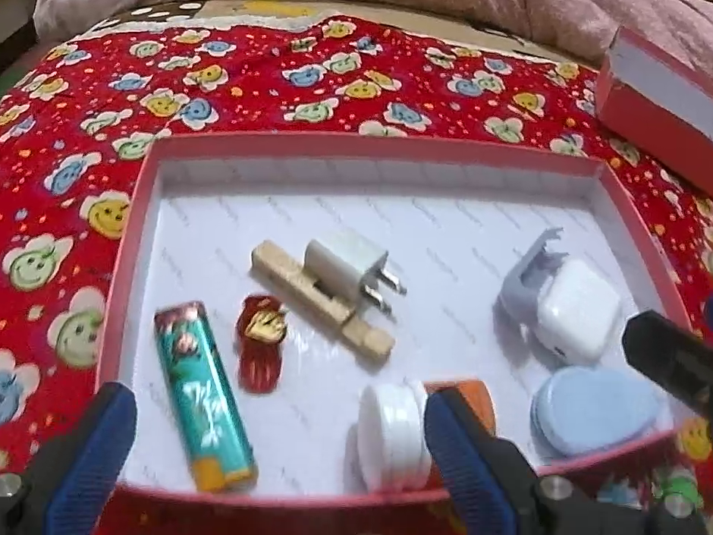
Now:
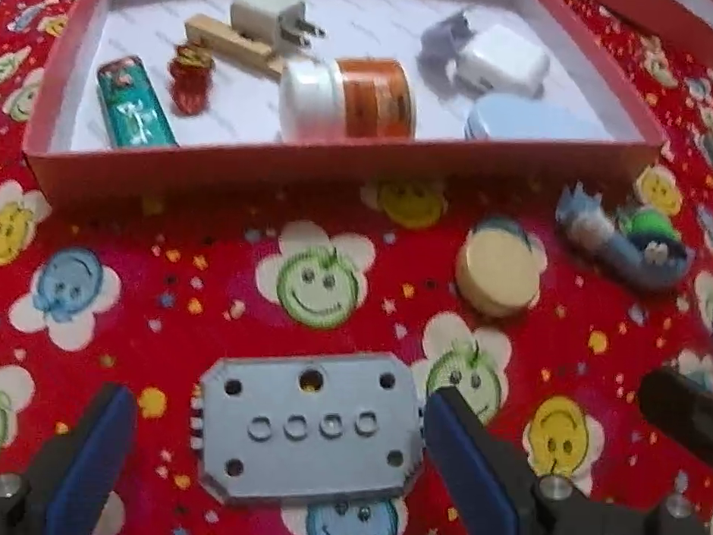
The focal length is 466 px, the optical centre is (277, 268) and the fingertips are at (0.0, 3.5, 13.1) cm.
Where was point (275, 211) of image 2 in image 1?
[343, 523]
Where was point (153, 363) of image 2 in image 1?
out of view
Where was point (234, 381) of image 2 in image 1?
out of view
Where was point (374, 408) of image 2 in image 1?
out of view
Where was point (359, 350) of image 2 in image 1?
out of view
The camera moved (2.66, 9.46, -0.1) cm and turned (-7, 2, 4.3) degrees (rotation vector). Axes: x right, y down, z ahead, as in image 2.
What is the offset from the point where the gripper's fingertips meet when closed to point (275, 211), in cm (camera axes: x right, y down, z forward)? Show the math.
Match in image 1: (343, 523)
Lens distortion: too large to triangulate
Depth ≈ 16.8 cm
Right of the camera = (x − centre x) × depth / focal length = (275 − 277) × 16.8 / 466 = -0.1 cm
Down from the camera = (y − centre y) × depth / focal length = (211 − 268) × 16.8 / 466 = -2.1 cm
Offset = (right, down, depth) − fingertips = (-0.1, -2.1, 16.8) − (0.0, 3.5, 13.1) = (-0.1, -5.6, 3.7) cm
Between the fingers? no
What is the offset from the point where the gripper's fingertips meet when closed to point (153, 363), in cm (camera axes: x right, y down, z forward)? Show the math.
Match in image 1: out of view, so can't triangulate
Depth ≈ 14.0 cm
Right of the camera ≈ -3.9 cm
Down from the camera ≈ 3.0 cm
Offset = (right, down, depth) − fingertips = (-3.9, 3.0, 14.0) − (0.0, 3.5, 13.1) = (-3.9, -0.5, 0.9) cm
Between the fingers? maybe
